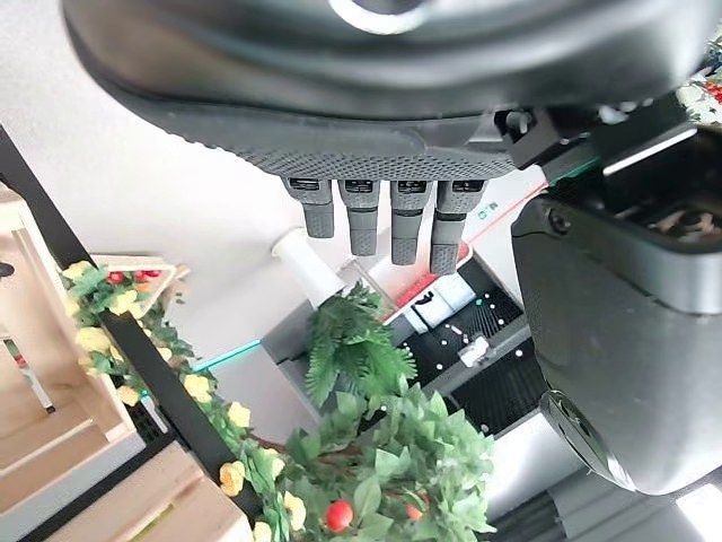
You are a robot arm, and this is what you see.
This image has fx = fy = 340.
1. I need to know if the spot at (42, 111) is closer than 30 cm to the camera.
No
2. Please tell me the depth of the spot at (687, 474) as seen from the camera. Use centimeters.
7.9 cm
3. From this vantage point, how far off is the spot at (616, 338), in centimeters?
6.8 cm
